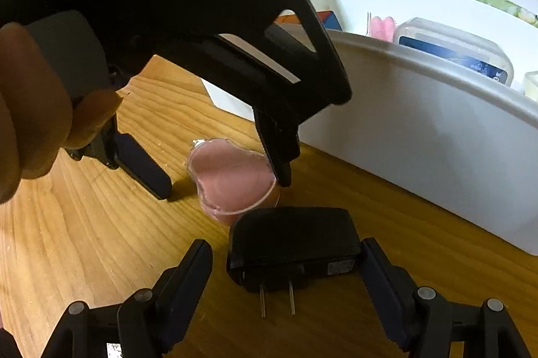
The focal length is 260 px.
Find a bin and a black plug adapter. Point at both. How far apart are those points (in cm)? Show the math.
Bin: pixel (447, 153), depth: about 9.8 cm
Black plug adapter: pixel (294, 244), depth: about 10.5 cm
Gap across the image: about 7.9 cm
Depth gap = 10.5 - 9.8 = 0.7 cm
Straight-line distance = sqrt(gap across the image^2 + depth gap^2) = sqrt(7.9^2 + 0.7^2) = 7.9 cm
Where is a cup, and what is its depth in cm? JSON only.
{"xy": [232, 182], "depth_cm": 13.8}
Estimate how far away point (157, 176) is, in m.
0.15
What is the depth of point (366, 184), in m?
0.15
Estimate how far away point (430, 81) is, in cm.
8.1
